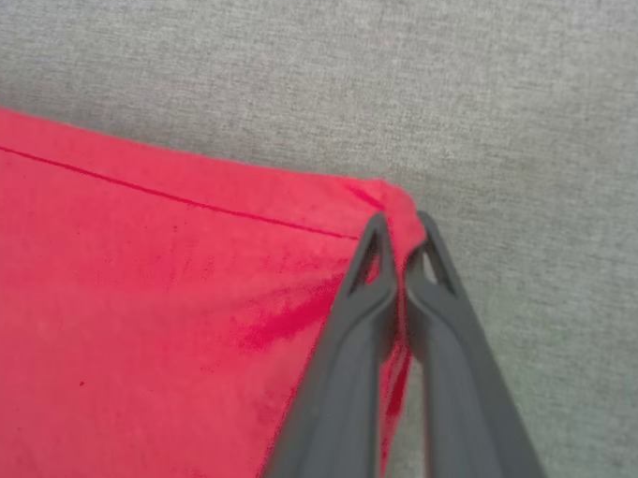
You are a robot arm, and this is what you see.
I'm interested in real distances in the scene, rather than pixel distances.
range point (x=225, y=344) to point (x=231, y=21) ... 11.3 centimetres
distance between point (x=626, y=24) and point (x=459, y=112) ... 6.4 centimetres
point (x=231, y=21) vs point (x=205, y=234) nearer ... Point (x=205, y=234)
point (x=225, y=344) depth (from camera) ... 14.9 centimetres
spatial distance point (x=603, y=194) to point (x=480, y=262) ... 4.5 centimetres
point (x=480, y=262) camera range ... 13.9 centimetres
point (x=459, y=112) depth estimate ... 14.4 centimetres
